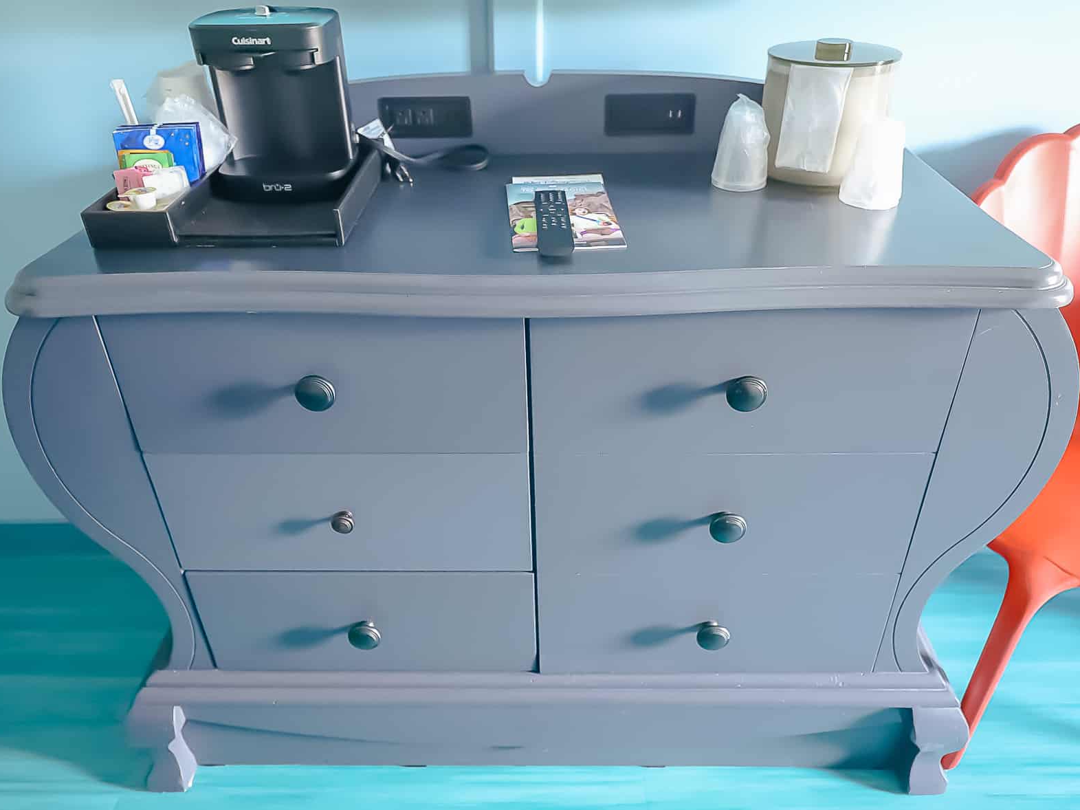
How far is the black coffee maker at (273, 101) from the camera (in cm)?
100.7
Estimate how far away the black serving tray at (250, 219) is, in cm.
90.5
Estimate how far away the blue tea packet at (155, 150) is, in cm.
98.3
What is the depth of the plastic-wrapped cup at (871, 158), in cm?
96.3
